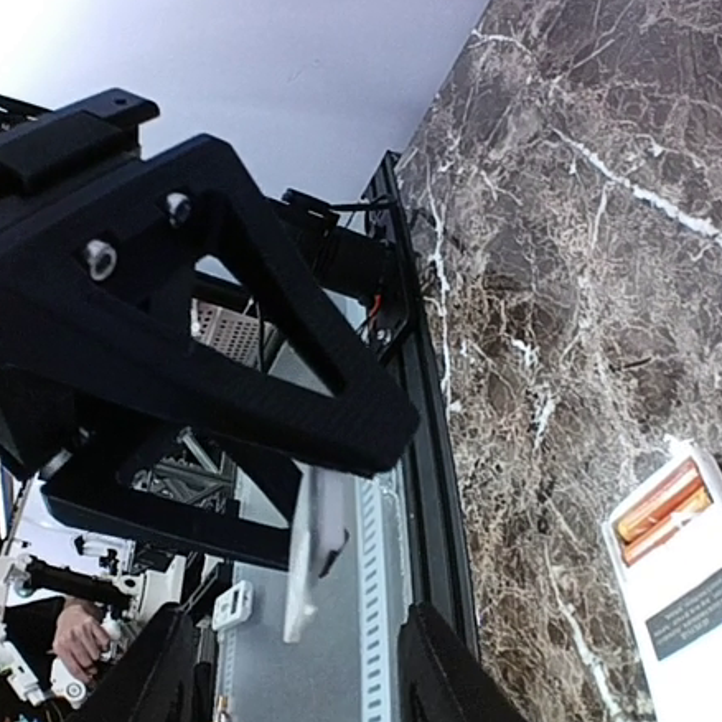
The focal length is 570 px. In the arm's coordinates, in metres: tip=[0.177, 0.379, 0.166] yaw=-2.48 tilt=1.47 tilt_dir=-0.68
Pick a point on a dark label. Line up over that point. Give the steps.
Dark label: at (698, 612)
Where the gripper would land: (709, 640)
Offset right in the picture ~ -0.001 m
Offset up in the picture ~ 0.011 m
Picture right, in the arm's axes = (cos(yaw), sin(yaw)) = (cos(-2.48), sin(-2.48)) = (-0.789, -0.614)
Picture up, in the arm's axes = (-sin(yaw), cos(yaw)) = (0.614, -0.789)
Move = offset right * picture right + offset up * picture up = -0.001 * (-0.789, -0.614) + 0.011 * (0.614, -0.789) = (0.008, -0.008) m
New position = tip + move = (0.177, 0.379) + (0.008, -0.008) = (0.185, 0.371) m
Length of the move = sqrt(0.008**2 + (-0.008)**2) = 0.011 m
Lined up before the move (within 0.02 m)? 0.011 < 0.02, so yes
